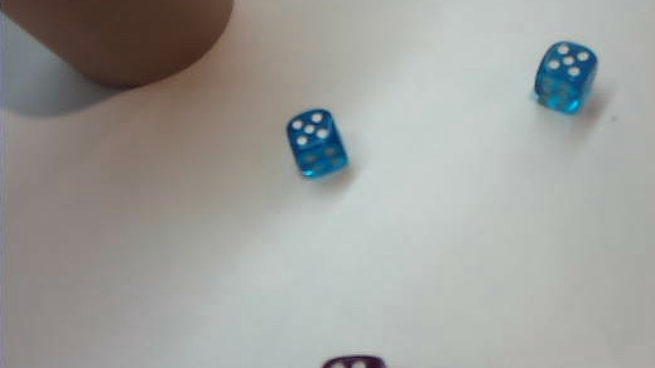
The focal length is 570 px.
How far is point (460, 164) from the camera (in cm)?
13.8
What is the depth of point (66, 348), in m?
0.13
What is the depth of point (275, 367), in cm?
12.1
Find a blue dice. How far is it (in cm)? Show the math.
Position in the image: (314, 139)
Endpoints: (304, 112), (327, 173)
Apparent size = sqrt((327 - 304)^2 + (173 - 112)^2) = 65 px
Actual size ≈ 1.6 cm
Distance from the camera = focal length * actual size / apparent size = 570 * 1.6 / 65 = 14.0 cm
